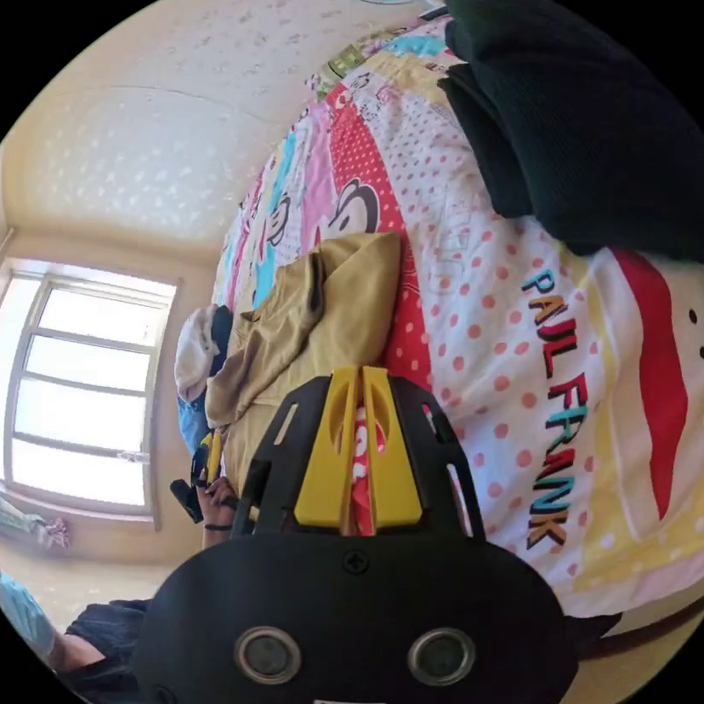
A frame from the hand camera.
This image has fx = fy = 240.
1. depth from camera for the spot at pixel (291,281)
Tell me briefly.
413 mm.
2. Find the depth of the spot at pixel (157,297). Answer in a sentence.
I'd estimate 1759 mm.
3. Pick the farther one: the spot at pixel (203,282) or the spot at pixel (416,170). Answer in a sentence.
The spot at pixel (203,282) lies farther out.
